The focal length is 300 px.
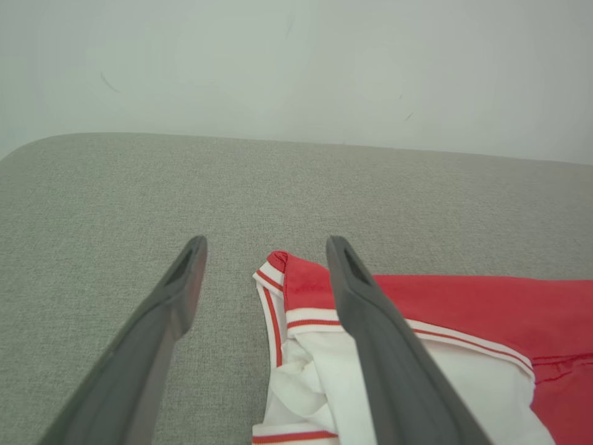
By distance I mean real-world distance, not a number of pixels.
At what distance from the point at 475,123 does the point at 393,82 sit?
0.217 meters

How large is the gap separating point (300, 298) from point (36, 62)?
59.8 centimetres

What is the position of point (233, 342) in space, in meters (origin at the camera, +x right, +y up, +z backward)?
(-0.042, -0.079, -0.196)

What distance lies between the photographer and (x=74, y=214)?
258 mm

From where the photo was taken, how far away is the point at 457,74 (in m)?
0.576

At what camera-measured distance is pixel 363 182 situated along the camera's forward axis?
36.2cm

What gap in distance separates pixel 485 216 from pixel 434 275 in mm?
137

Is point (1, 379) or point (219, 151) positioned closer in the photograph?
point (1, 379)

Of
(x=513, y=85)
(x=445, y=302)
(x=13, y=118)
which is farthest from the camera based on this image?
(x=513, y=85)

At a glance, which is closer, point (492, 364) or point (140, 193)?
point (492, 364)

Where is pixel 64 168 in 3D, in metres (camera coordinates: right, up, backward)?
(-0.265, 0.062, -0.310)

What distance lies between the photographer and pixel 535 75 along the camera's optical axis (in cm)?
60.3

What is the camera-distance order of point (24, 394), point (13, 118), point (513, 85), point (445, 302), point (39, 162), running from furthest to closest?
point (513, 85) → point (13, 118) → point (39, 162) → point (445, 302) → point (24, 394)

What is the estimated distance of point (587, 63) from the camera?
60.2cm

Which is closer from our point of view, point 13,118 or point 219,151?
point 219,151

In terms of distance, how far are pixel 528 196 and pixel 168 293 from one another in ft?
1.513

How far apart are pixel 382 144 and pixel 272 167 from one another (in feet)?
1.216

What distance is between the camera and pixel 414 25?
0.508 metres

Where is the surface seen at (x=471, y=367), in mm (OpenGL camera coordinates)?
(99, -82, -182)

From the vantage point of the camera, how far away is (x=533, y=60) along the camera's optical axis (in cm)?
58.1

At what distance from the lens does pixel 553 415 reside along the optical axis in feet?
0.658

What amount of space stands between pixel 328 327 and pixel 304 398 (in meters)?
0.042

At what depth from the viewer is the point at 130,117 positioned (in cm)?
52.8
